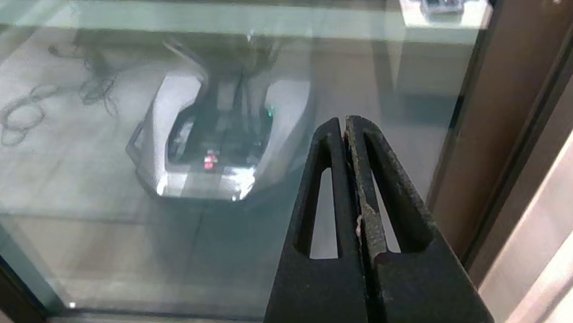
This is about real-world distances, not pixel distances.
A straight line from point (x=193, y=121) to point (x=254, y=295) would be 0.583 m long.
The actual distance between point (x=289, y=129) and point (x=231, y=54) is close to 0.157 m.
Relative to the camera, point (x=295, y=124) sits at a depth of 0.686 m.
From the viewpoint of this photo, point (x=214, y=170) is 0.804 m away.
Between point (x=191, y=94) and point (x=295, y=124), the distance is 0.170 m.
In the depth comparison of point (x=254, y=295) and point (x=191, y=94), the closer one is point (x=191, y=94).
From the viewpoint of this photo, point (x=289, y=129) is 0.693 m away.
